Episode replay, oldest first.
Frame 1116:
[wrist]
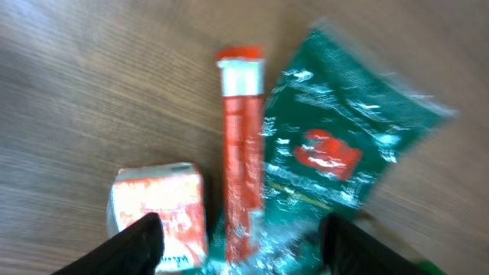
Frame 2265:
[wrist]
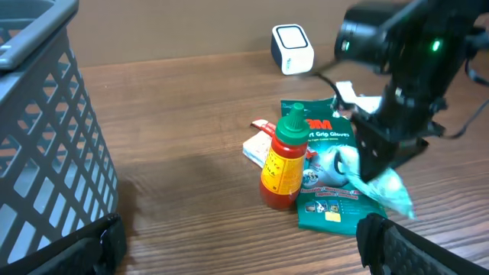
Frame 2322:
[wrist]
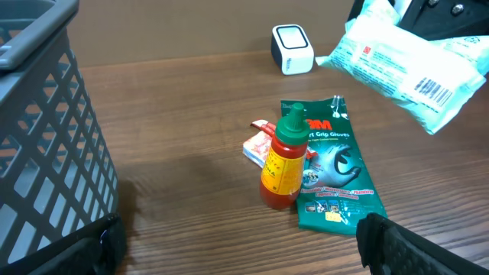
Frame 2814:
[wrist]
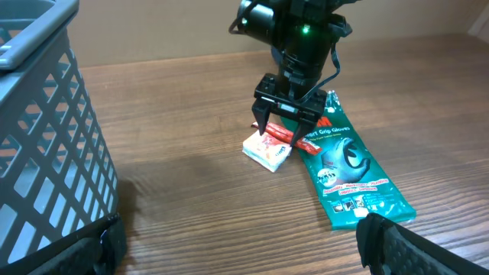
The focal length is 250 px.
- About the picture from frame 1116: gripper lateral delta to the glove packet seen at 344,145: 7.8 centimeters to the right.
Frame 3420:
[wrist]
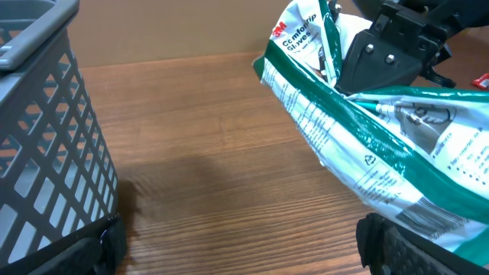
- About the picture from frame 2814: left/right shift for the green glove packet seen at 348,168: 17.5 centimeters to the right.
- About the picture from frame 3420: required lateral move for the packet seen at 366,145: Right.
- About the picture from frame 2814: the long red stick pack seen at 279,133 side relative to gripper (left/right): Right.
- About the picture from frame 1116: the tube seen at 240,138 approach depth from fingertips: 7.7 centimeters.
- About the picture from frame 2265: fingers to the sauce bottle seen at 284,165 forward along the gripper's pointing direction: 19.8 centimeters.
